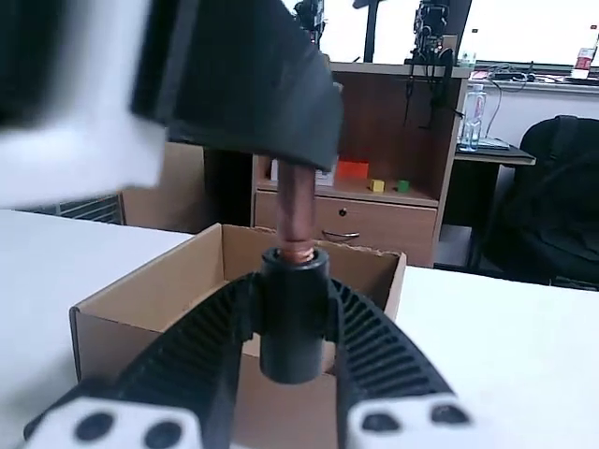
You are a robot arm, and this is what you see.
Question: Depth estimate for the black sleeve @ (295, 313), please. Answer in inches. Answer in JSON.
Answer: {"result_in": 4.5}

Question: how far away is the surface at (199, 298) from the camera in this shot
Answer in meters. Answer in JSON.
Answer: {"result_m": 0.306}

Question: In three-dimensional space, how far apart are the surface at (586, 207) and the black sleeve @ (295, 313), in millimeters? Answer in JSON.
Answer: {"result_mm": 1400}

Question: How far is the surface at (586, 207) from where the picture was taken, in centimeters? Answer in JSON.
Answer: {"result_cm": 123.3}

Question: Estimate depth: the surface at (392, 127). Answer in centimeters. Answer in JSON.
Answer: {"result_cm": 109.4}

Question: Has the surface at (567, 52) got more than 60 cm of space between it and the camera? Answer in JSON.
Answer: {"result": true}

